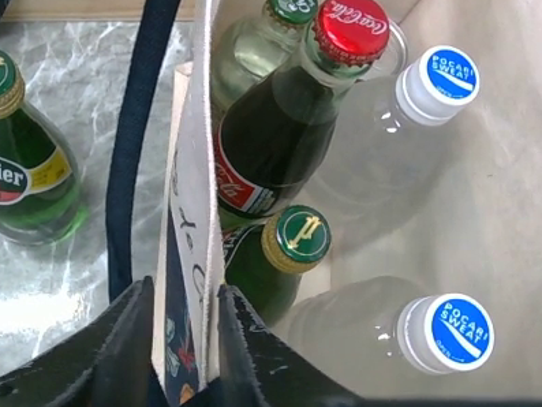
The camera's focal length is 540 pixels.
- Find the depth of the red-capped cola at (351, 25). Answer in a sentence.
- The red-capped cola at (351, 25) has a depth from the camera of 192 mm.
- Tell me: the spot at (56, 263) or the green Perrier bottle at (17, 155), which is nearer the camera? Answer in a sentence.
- In the depth comparison of the spot at (56, 263) and the green Perrier bottle at (17, 155), the closer one is the green Perrier bottle at (17, 155).
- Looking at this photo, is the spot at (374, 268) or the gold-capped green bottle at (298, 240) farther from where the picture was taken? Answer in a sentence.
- Ranking the spot at (374, 268) and the gold-capped green bottle at (298, 240) by depth, the farther comes out as the spot at (374, 268).
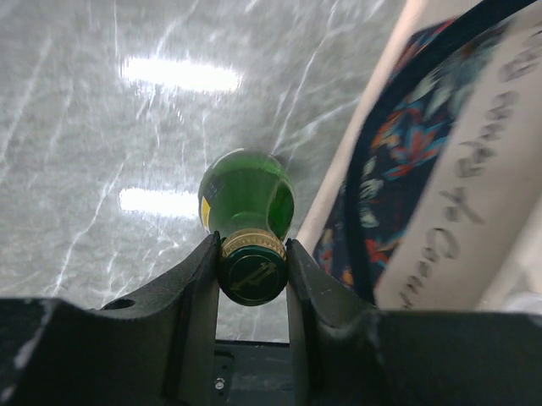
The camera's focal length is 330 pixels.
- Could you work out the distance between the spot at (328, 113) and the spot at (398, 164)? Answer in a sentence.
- From the spot at (328, 113) to the spot at (398, 164) it is 129 mm.
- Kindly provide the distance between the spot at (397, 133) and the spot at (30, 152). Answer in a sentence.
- Measured in 3D, the distance from the spot at (397, 133) to the spot at (30, 152) is 351 mm.
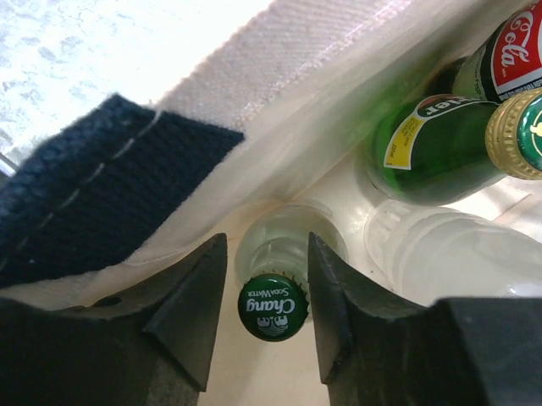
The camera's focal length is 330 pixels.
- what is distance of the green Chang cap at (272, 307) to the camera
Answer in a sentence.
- The photo places the green Chang cap at (272, 307) at a depth of 126 mm.
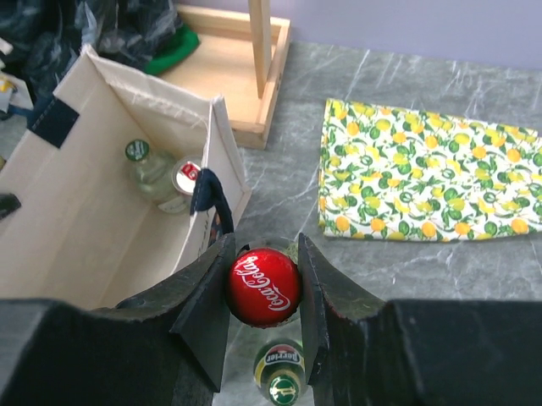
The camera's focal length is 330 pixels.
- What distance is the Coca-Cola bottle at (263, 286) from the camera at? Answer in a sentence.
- The distance from the camera to the Coca-Cola bottle at (263, 286) is 112 mm.
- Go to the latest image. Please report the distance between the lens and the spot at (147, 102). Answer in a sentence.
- The estimated depth of the spot at (147, 102) from the camera is 326 mm.
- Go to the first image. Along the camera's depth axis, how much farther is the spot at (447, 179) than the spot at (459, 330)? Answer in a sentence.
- Behind the spot at (459, 330), at a greater camera distance, sits the spot at (447, 179), by 114 mm.
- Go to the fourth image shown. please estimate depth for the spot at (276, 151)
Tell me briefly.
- The spot at (276, 151) sits 559 mm from the camera.
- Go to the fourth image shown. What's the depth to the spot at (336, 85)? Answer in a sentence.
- Relative to the camera, the spot at (336, 85) sits at a depth of 602 mm.
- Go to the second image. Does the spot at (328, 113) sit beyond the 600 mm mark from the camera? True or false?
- false
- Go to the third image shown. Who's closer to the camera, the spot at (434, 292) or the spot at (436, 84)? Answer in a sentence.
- Comparing the spot at (434, 292) and the spot at (436, 84), the smaller distance from the camera belongs to the spot at (434, 292).
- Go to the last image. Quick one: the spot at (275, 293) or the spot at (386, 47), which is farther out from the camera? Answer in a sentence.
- Checking the spot at (386, 47) against the spot at (275, 293), the farther from the camera turns out to be the spot at (386, 47).
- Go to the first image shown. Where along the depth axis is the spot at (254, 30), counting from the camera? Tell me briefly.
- The spot at (254, 30) is at a depth of 307 mm.
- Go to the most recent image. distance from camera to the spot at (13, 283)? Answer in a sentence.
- Measured from the camera, the spot at (13, 283) is 305 mm away.
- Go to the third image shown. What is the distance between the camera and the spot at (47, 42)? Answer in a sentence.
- Relative to the camera, the spot at (47, 42) sits at a depth of 303 mm.
